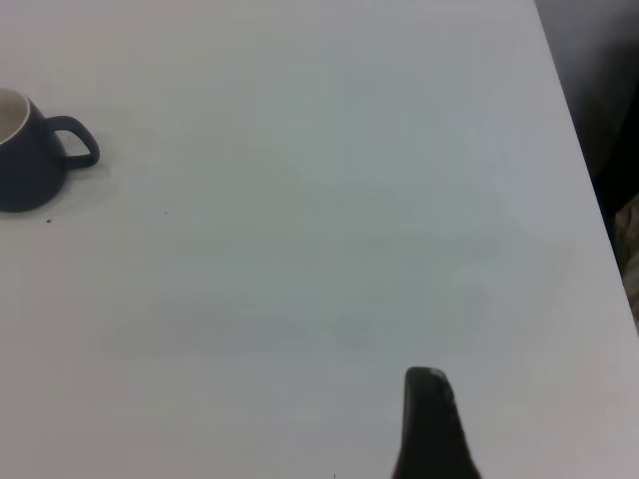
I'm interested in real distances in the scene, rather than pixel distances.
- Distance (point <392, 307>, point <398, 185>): 0.133 metres
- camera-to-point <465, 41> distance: 0.693 metres
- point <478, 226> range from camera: 0.560 metres
